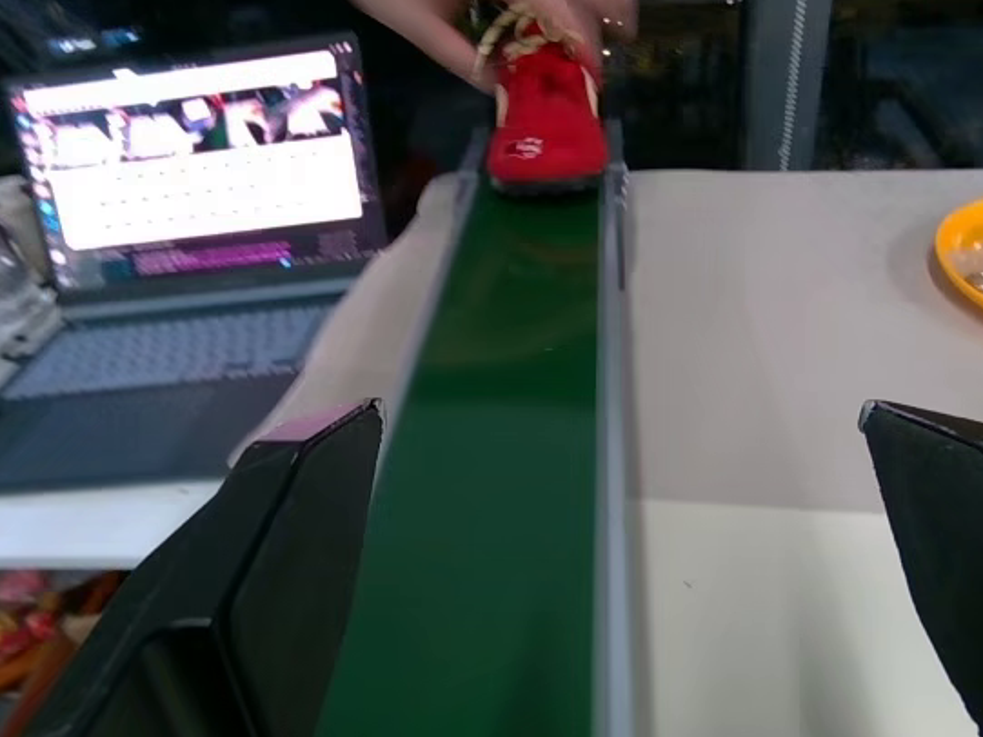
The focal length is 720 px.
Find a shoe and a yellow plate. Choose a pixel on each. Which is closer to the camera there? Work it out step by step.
Shoe: at (549, 144), depth ≈ 37.4 cm
Yellow plate: at (980, 224), depth ≈ 43.7 cm
Comparison: 37.4 < 43.7
Answer: shoe
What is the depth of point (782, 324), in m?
0.391
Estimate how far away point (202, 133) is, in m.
0.584
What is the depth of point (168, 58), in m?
0.574
